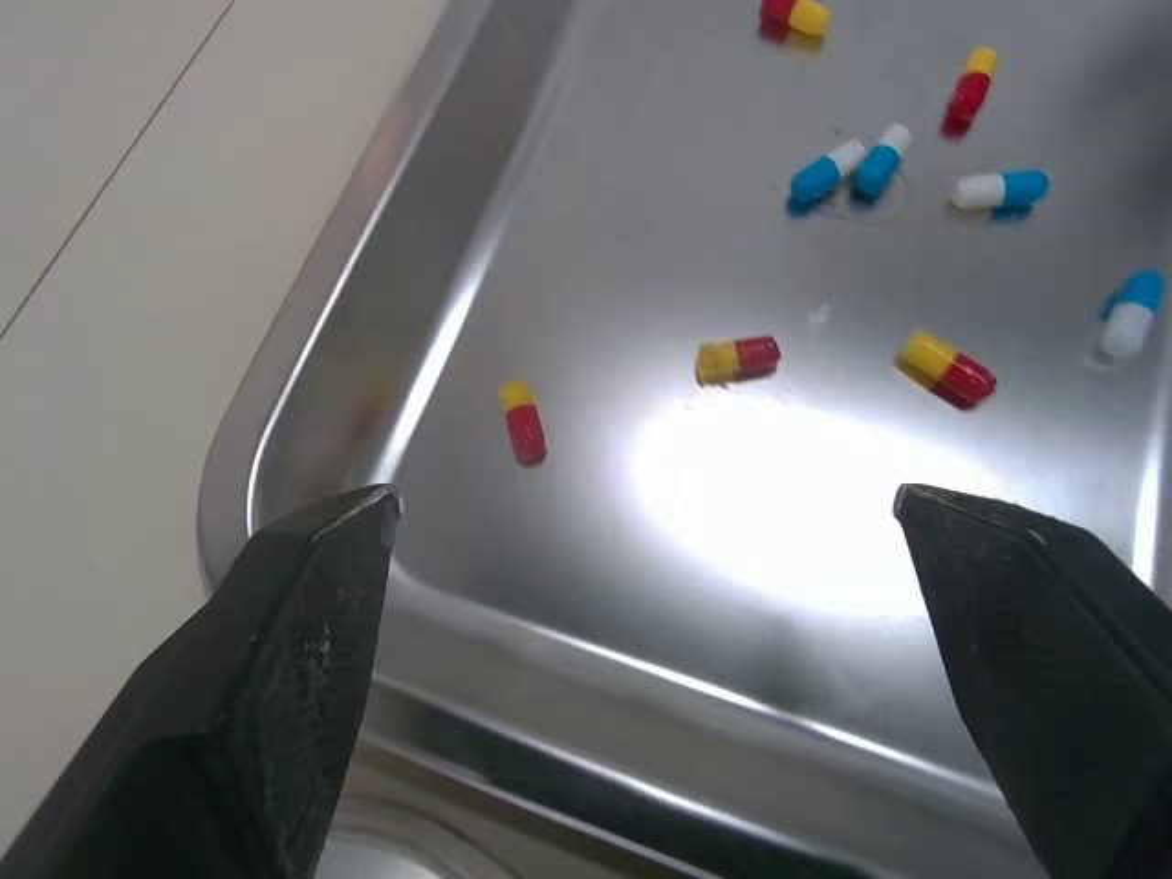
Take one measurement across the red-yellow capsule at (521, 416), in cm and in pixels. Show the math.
Physical span ≈ 2.0 cm
Opposite edges: (513, 383), (535, 466)
Span in pixels = sqrt((535 - 513)^2 + (466 - 383)^2) = 86 px
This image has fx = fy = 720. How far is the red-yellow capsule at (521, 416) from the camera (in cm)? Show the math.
Distance = focal length * physical span / span in pixels = 720 * 2.0 / 86 = 16.7 cm
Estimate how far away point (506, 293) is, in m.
0.180
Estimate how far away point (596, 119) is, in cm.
19.8
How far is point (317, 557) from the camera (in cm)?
7.2
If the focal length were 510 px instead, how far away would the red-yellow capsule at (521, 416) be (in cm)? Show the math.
Distance = focal length * physical span / span in pixels = 510 * 2.0 / 86 = 11.9 cm
